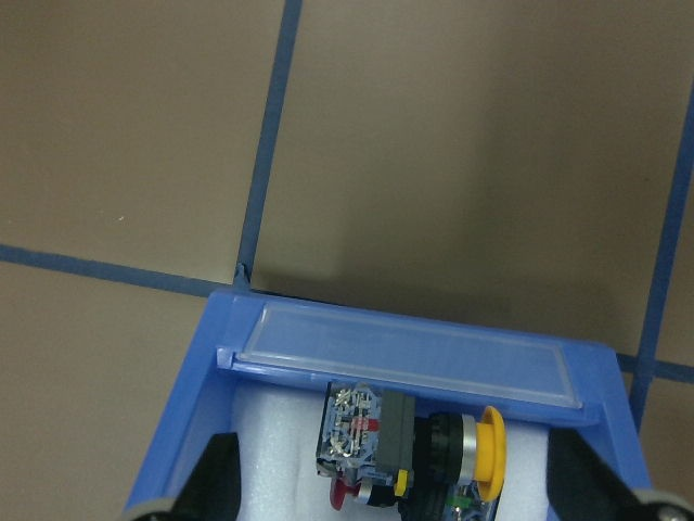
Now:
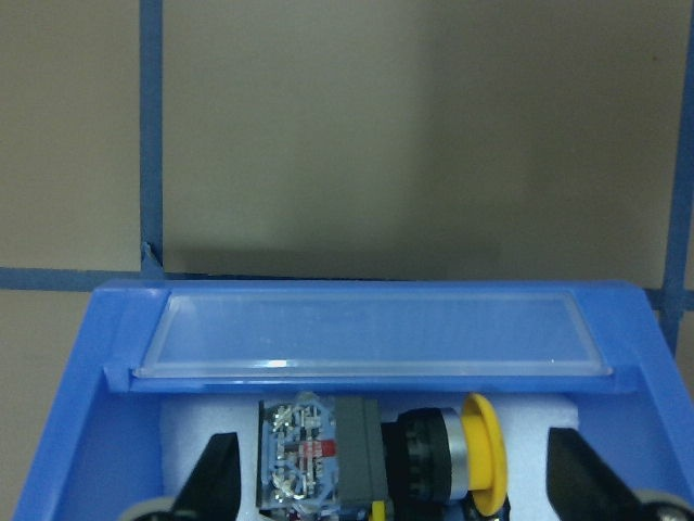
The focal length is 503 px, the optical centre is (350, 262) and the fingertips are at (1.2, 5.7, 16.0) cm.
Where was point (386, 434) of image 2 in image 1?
[417, 424]
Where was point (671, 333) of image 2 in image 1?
[641, 394]
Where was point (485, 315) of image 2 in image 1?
[495, 352]
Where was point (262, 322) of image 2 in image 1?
[331, 334]
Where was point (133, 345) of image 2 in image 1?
[238, 336]
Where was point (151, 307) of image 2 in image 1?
[251, 311]
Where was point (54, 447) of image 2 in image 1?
[180, 401]
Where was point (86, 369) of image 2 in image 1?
[204, 347]
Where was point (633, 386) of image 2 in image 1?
[597, 419]
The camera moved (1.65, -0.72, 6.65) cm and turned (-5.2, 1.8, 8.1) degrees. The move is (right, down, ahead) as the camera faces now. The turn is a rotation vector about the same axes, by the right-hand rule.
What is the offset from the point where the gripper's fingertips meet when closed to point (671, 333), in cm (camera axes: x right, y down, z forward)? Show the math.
Match in image 1: (641, 394)
Lens distortion: small
Corrected for the turn = (641, 394) rotated by (5.2, -1.8, -8.1) degrees = (628, 305)
Parallax in x = 628 − 671 = -43 px
Pixels from centre = 628 − 350 = 278 px
Depth = (focal length × move right − pixels from centre × move ahead) ÷ parallax = (503 × 1.65 − 278 × 6.65) ÷ (-43) = (829.95 − 1848.7) ÷ (-43) = -1018.75 ÷ (-43) = 23.7 cm
Right of the camera = (x − centre x) × depth ÷ focal length = (671 − 350) × 23.7 ÷ 503 = 15.1 cm
Down from the camera = (y − centre y) × depth ÷ focal length = (333 − 262) × 23.7 ÷ 503 = 3.3 cm
From the fingertips = (right, down, depth) − fingertips = (15.1, 3.3, 23.7) − (1.2, 5.7, 16.0) = (13.9, -2.4, 7.7) cm
Between the fingers? no
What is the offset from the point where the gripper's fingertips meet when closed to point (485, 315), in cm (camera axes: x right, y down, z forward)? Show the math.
Match in image 1: (495, 352)
Lens distortion: small
Corrected for the turn = (495, 352) rotated by (5.2, -1.8, -8.1) degrees = (485, 285)
Parallax in y = 285 − 315 = -30 px
Pixels from centre = 285 − 262 = 23 px
Depth = (focal length × move down − pixels from centre × move ahead) ÷ parallax = (503 × (-0.72) − 23 × 6.65) ÷ (-30) = (-362.16 − 152.95) ÷ (-30) = -515.11 ÷ (-30) = 17.2 cm
Right of the camera = (x − centre x) × depth ÷ focal length = (485 − 350) × 17.2 ÷ 503 = 4.6 cm
Down from the camera = (y − centre y) × depth ÷ focal length = (315 − 262) × 17.2 ÷ 503 = 1.8 cm
From the fingertips = (right, down, depth) − fingertips = (4.6, 1.8, 17.2) − (1.2, 5.7, 16.0) = (3.4, -3.9, 1.2) cm
Between the fingers? no
